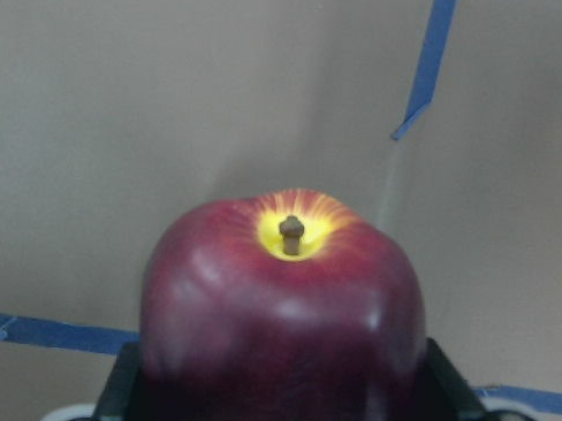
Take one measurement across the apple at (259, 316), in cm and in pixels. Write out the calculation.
True span ≈ 7.8 cm
Endpoints: (141, 316), (424, 316)
Span in pixels = 424 - 141 = 283 px
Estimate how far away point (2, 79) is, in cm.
18.7
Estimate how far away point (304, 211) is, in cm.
16.0
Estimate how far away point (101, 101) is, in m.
0.194
